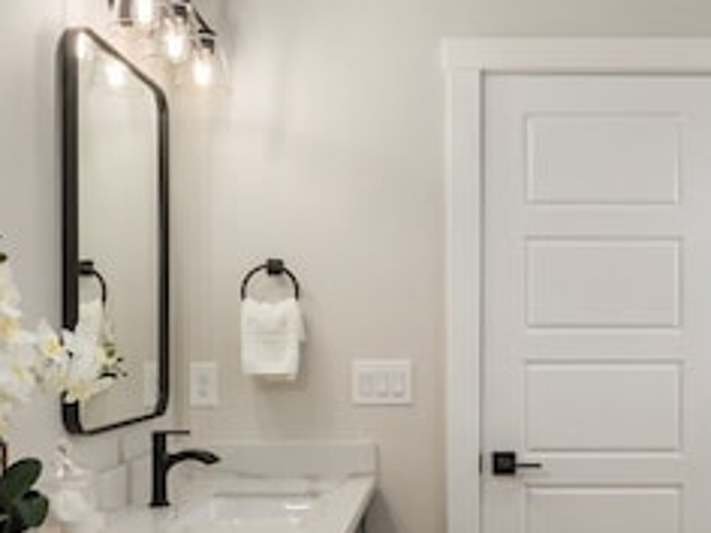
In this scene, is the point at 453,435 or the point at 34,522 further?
the point at 453,435

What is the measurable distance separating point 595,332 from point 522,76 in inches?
31.2

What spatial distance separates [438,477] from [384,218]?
791 millimetres

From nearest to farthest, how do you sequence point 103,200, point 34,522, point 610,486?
1. point 34,522
2. point 103,200
3. point 610,486

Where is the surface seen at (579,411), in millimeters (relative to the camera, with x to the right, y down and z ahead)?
(674, 431, 2666)

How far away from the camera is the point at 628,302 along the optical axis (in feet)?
8.71

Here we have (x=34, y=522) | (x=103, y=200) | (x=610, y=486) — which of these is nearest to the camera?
(x=34, y=522)

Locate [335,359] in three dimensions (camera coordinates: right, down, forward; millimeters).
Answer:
(-47, 281, 2761)

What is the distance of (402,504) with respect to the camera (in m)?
2.72

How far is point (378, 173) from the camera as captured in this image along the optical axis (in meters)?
2.77

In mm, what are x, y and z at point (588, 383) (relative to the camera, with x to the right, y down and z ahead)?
(701, 351, 2667)

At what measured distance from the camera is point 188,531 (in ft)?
6.71

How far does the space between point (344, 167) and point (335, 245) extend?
236 millimetres

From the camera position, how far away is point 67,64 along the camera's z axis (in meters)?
2.06

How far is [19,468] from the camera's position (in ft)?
4.98

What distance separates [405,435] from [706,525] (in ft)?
3.06

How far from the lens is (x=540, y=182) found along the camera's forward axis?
2703 millimetres

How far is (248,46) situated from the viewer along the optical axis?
283 cm

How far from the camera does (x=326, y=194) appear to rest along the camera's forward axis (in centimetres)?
279

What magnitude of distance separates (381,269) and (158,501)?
0.91 m

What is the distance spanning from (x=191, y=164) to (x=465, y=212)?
0.83 meters

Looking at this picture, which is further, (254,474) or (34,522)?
(254,474)
